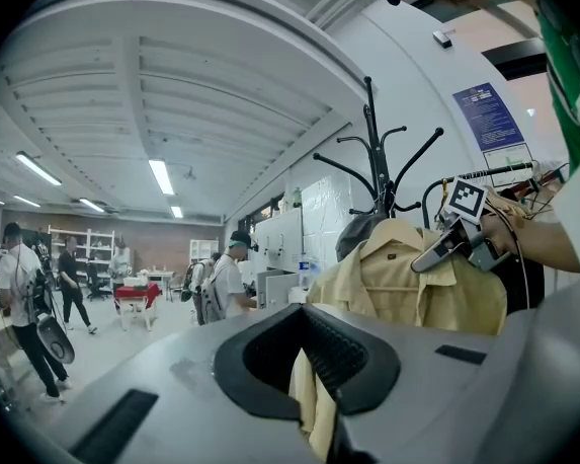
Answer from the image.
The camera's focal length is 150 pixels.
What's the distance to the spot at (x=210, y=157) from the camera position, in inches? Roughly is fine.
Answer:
81 in
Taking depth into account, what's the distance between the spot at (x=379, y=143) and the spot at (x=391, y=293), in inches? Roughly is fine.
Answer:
17 in
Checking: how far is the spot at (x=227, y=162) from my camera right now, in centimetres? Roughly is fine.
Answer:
224 cm
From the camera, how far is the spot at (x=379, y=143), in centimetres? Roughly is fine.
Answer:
39 cm
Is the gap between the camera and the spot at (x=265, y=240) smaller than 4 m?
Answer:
Yes
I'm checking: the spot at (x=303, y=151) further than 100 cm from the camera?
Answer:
Yes
